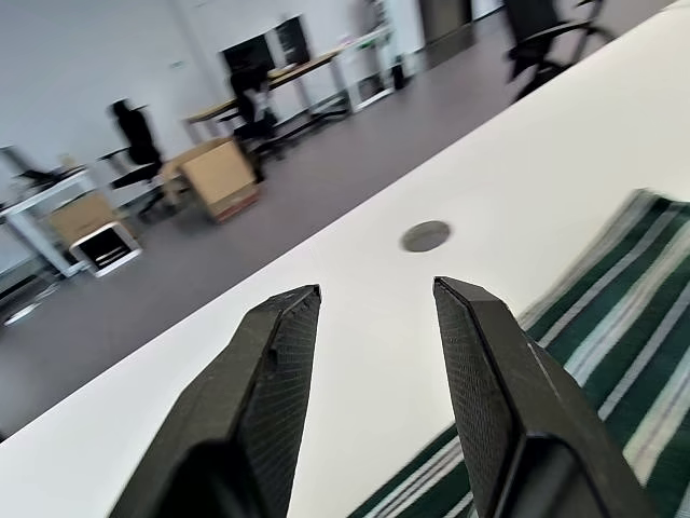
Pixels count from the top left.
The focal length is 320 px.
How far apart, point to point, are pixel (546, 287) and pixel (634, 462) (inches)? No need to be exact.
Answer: They're about 5 inches apart.
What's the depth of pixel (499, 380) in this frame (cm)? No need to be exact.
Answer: I'd estimate 6 centimetres.
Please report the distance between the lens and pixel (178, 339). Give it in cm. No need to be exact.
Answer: Somewhere near 36 centimetres.
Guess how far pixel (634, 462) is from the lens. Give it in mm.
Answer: Somewhere near 147 millimetres.
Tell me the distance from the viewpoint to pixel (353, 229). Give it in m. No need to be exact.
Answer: I'd estimate 0.42 metres.
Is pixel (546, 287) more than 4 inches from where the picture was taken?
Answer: Yep
